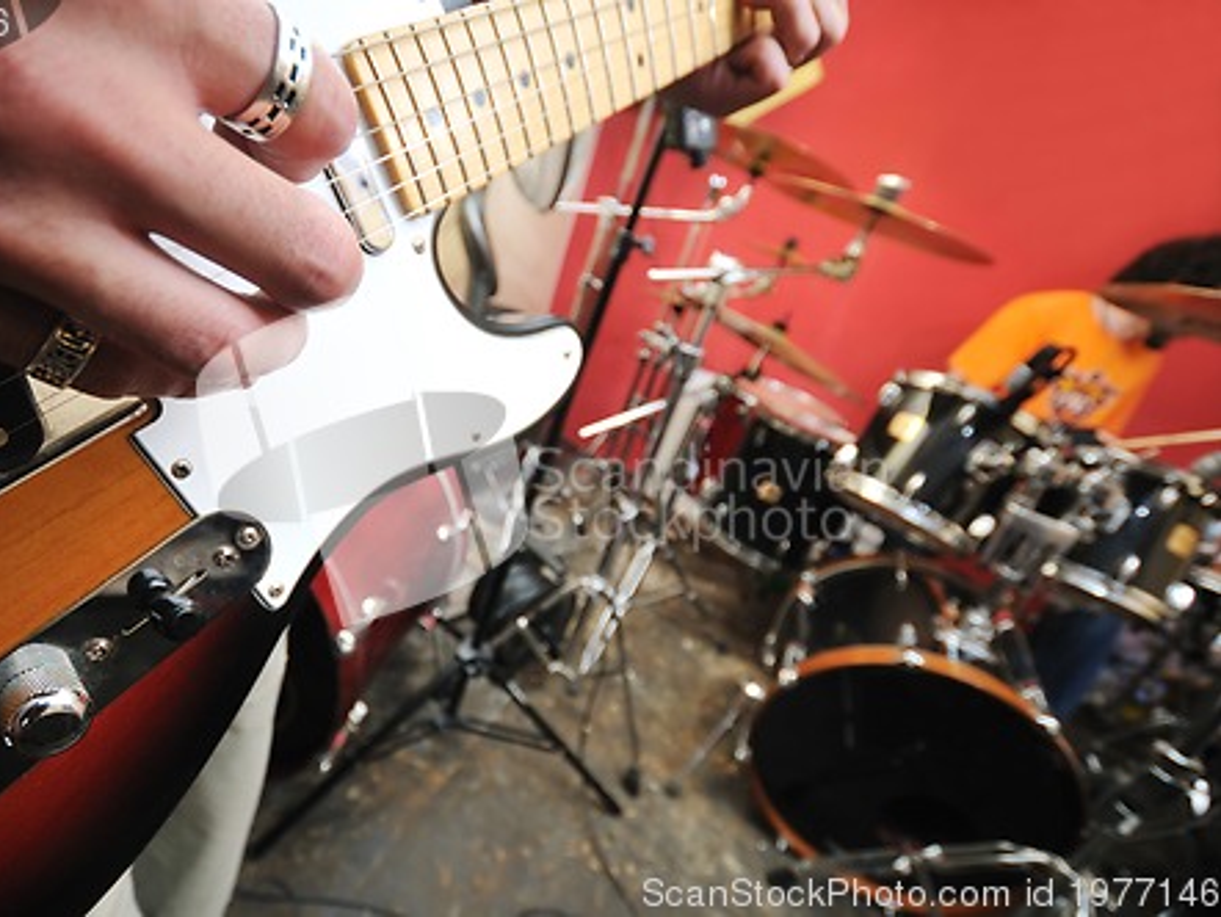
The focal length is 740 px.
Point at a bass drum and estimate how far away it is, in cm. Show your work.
Position in the image: (901, 725)
Opposite edges: (774, 628), (1067, 852)
Apparent size = sqrt((1067 - 774)^2 + (852 - 628)^2) = 369 px
Real size: about 54.5 cm
Depth = focal length * real size / apparent size = 740 * 54.5 / 369 = 109.3 cm
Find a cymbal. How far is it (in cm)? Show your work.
Position in the image: (879, 216)
Opposite edges: (769, 175), (993, 261)
Apparent size = sqrt((993 - 769)^2 + (261 - 175)^2) = 240 px
Real size: about 41.1 cm
Depth = focal length * real size / apparent size = 740 * 41.1 / 240 = 126.7 cm
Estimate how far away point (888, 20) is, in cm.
168.7
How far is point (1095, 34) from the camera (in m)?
1.56
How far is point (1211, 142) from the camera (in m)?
1.53
